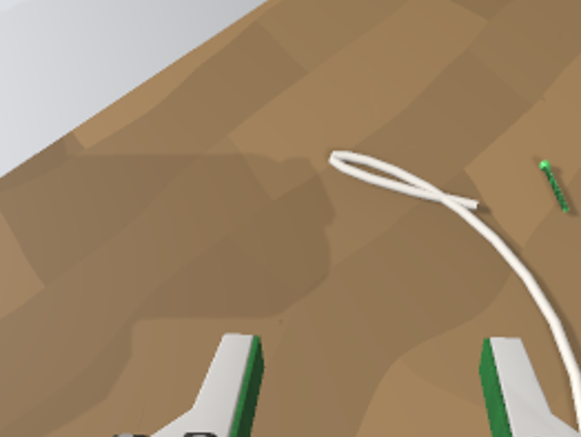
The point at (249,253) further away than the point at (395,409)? Yes.
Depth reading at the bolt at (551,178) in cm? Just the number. 24
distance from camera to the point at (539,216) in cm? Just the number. 24
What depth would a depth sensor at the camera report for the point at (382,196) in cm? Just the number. 25
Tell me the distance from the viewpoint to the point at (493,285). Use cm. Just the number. 23
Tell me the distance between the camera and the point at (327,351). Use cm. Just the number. 22
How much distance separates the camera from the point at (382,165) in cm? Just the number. 25
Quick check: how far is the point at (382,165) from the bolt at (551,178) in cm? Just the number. 8
